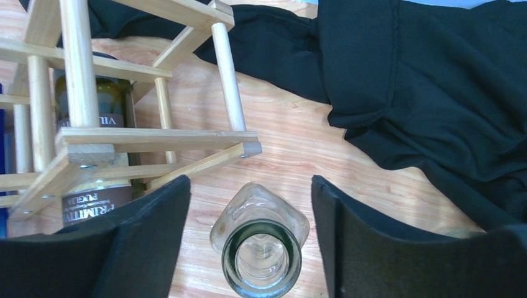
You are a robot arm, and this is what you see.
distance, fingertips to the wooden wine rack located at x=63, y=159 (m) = 0.091
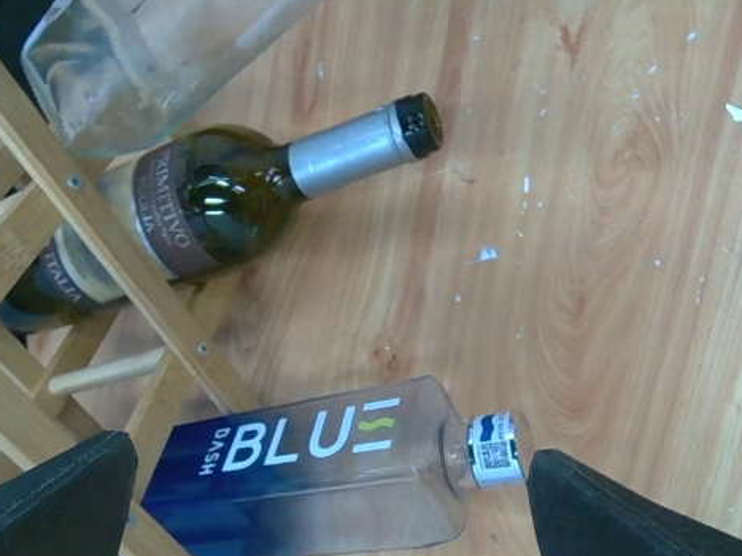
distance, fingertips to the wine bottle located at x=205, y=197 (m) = 0.218
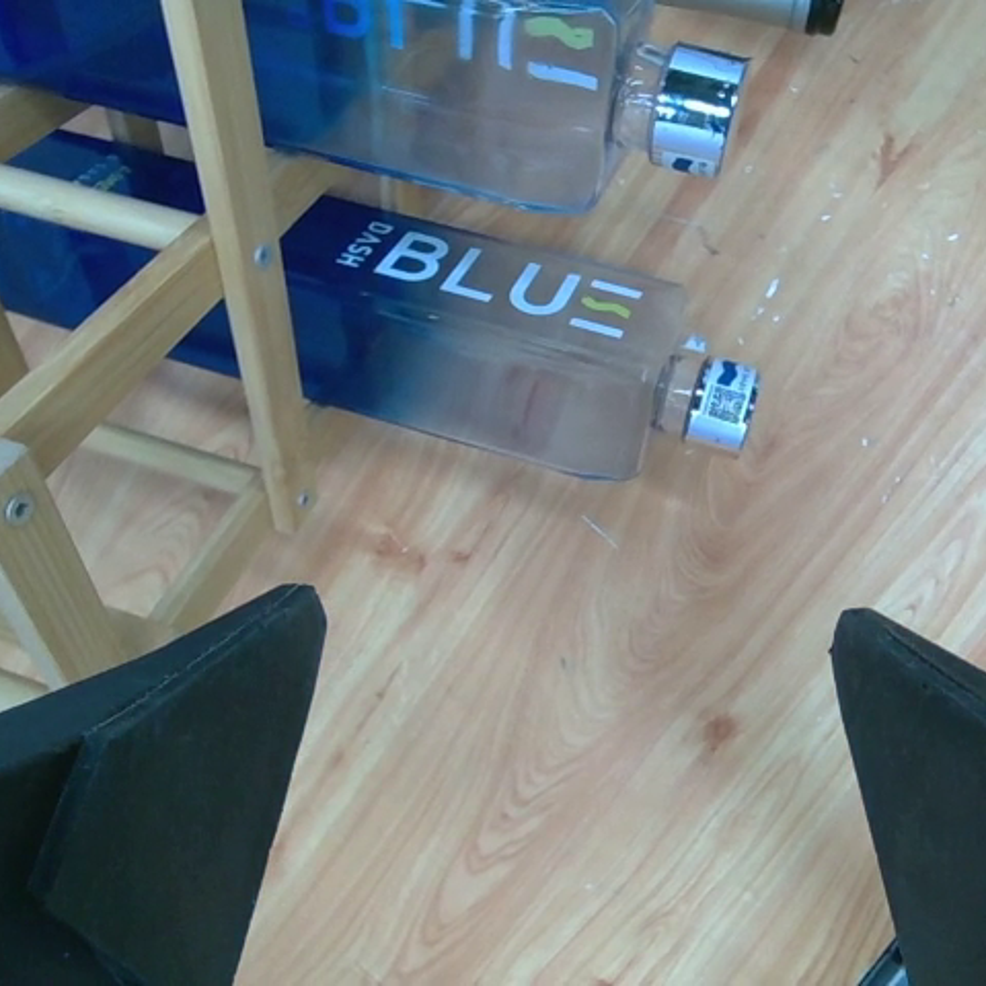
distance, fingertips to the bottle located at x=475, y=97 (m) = 0.167
